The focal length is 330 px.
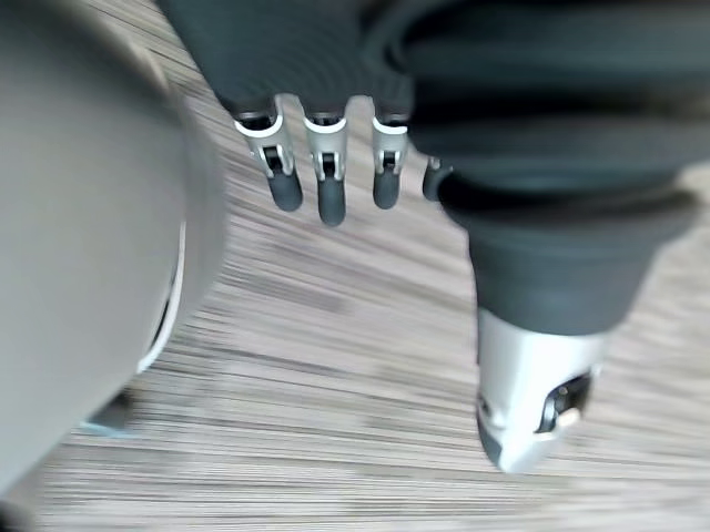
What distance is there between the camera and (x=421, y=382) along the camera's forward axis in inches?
28.95

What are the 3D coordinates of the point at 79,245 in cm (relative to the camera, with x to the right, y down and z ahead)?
(-10.1, -1.0, 12.0)

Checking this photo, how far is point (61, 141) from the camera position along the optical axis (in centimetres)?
11.0

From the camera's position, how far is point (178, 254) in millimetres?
169

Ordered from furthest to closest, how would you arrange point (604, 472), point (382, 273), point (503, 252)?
point (604, 472) > point (382, 273) > point (503, 252)

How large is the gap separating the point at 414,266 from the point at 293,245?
10.43 inches

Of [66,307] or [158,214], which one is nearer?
[66,307]

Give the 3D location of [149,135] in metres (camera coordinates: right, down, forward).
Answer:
(-0.091, -0.059, 0.144)

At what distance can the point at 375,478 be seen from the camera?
692 mm

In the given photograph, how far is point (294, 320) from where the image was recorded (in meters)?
0.61

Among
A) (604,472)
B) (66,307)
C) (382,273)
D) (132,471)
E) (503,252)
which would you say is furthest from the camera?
(604,472)

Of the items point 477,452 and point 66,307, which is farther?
point 477,452

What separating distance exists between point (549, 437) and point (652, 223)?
15.1 cm

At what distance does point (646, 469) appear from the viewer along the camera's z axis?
1.18m

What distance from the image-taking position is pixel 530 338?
14.2cm

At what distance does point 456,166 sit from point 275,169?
9.3 centimetres

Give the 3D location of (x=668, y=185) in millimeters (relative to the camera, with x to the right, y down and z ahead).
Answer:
(62, -18, 69)

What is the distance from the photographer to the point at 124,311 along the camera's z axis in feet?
0.48

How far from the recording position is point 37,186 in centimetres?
10.4

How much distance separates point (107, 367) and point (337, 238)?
1.666 ft

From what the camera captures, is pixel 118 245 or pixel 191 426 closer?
pixel 118 245

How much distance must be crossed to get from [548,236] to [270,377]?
23.03 inches

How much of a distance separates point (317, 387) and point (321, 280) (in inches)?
7.88
